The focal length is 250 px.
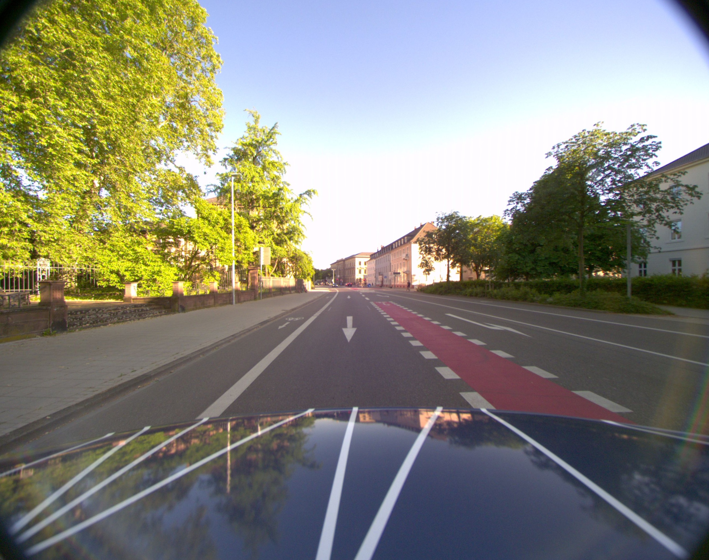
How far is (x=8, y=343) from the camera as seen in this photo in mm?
5940

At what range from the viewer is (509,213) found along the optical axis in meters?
17.5

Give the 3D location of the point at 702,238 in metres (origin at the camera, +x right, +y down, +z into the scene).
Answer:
(33.94, -4.33, 24.42)

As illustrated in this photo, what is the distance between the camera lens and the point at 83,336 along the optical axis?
23.9 feet

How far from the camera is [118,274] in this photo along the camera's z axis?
13.6 m

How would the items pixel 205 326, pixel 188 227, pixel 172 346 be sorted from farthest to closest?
pixel 188 227
pixel 205 326
pixel 172 346

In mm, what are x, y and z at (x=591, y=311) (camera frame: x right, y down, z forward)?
(12138, 1483, 12823)

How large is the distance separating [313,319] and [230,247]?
8.19m

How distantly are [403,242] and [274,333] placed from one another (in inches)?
2509

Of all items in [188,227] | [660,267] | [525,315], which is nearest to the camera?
[525,315]

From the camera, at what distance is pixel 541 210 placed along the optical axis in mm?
14103

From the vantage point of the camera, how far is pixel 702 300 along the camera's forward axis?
42.5 ft

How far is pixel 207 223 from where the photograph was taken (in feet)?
52.7

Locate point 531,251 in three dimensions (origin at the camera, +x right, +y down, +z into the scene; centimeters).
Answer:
(2084, -363, 2949)

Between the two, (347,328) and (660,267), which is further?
(660,267)

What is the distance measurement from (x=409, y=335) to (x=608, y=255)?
2705 cm

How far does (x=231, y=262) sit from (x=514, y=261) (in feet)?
90.1

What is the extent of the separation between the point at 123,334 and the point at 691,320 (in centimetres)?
2169

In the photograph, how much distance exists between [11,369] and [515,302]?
74.7 ft

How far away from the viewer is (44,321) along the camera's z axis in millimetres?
6640

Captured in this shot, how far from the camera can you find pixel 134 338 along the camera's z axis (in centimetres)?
714

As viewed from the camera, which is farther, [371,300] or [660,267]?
[660,267]

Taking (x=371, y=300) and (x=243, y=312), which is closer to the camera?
(x=243, y=312)
